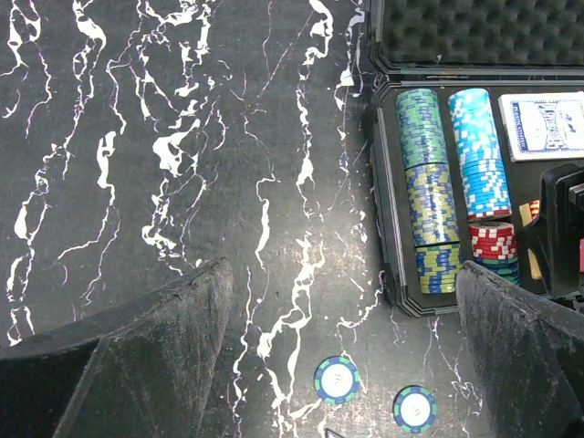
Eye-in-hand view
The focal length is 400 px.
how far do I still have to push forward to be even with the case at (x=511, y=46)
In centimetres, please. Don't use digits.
thirty centimetres

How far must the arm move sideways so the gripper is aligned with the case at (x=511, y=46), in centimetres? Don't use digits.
right: sixteen centimetres

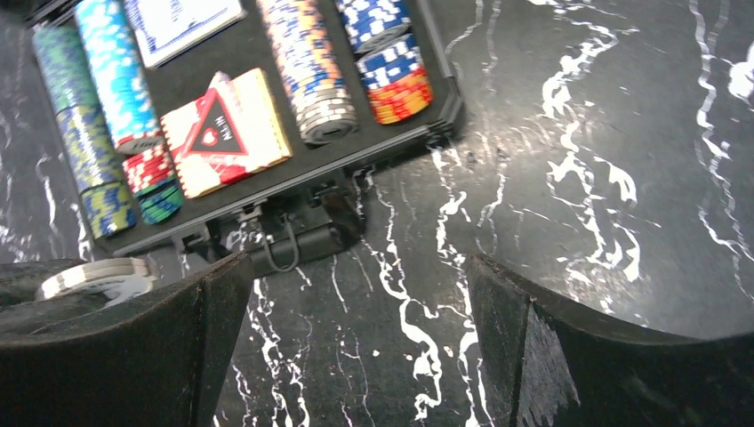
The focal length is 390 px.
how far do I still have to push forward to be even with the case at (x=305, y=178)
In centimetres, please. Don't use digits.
eleven centimetres

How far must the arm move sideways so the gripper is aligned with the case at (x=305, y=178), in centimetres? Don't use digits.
left: four centimetres

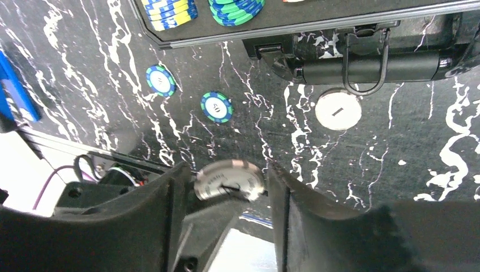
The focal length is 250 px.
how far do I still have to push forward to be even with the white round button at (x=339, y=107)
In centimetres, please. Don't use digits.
eight centimetres

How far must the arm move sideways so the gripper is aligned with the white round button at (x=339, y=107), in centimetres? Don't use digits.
right: ten centimetres

